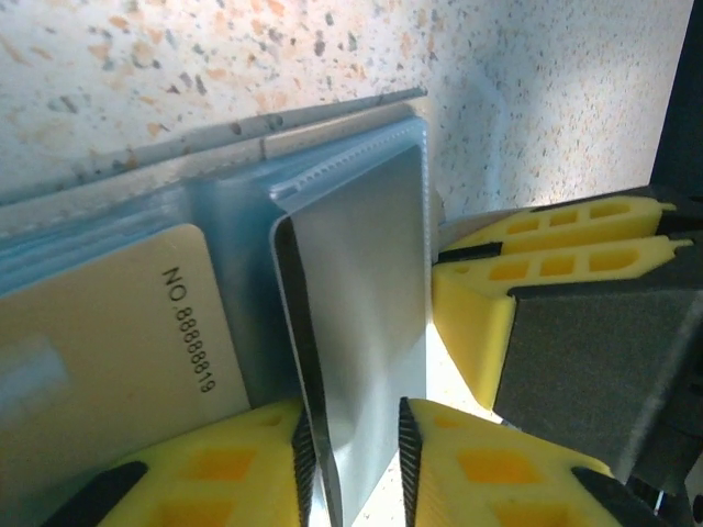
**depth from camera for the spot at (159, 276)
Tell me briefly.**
The range from the camera to the spot at (159, 276) is 6.3 cm.

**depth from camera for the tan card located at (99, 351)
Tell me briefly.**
The range from the camera to the tan card located at (99, 351) is 5.9 cm.

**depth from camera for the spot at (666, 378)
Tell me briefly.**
The range from the camera to the spot at (666, 378) is 8.7 cm.

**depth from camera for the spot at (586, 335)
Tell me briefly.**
The range from the camera to the spot at (586, 335) is 9.1 cm.

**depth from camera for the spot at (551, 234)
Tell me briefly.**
The range from the camera to the spot at (551, 234) is 12.1 cm.

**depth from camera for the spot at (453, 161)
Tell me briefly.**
The range from the camera to the spot at (453, 161) is 13.5 cm.

